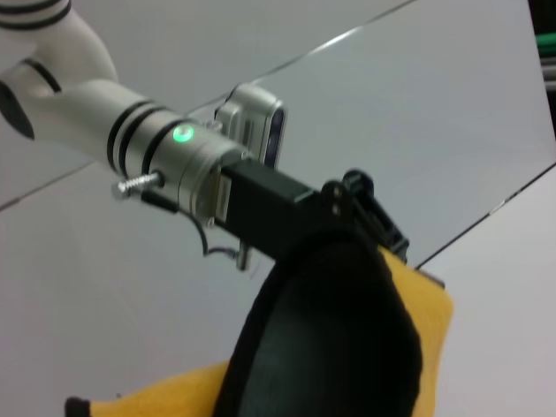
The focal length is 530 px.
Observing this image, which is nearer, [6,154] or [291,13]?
[6,154]

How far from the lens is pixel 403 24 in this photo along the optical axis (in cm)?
80.1

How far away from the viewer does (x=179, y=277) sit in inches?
27.47

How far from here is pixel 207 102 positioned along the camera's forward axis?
2.232 ft

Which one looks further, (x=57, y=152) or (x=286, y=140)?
(x=286, y=140)

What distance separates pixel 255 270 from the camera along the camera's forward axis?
2.453 ft

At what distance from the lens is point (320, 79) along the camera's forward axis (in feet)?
2.46

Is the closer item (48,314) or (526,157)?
(48,314)

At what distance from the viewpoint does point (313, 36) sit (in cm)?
73.5

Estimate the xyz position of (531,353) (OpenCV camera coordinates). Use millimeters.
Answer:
(323, 186, 684)

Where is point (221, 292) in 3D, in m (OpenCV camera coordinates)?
(-0.077, 0.115, 0.729)

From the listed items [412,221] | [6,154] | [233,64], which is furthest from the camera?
[412,221]

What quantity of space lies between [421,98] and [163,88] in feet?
1.34

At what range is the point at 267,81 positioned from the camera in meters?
0.71

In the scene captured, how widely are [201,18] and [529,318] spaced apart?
0.58m

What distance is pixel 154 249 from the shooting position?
0.68m

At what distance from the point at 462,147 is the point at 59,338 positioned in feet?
2.19

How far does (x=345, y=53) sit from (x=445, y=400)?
1.581 ft

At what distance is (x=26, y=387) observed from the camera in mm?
628

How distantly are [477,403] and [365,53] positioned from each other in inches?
19.37

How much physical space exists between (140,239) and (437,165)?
48.8 centimetres

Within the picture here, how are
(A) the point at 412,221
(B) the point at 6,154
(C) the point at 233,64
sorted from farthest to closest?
(A) the point at 412,221 → (C) the point at 233,64 → (B) the point at 6,154

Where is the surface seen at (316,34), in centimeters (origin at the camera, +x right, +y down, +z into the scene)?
(5.3, -23.9, 73.6)
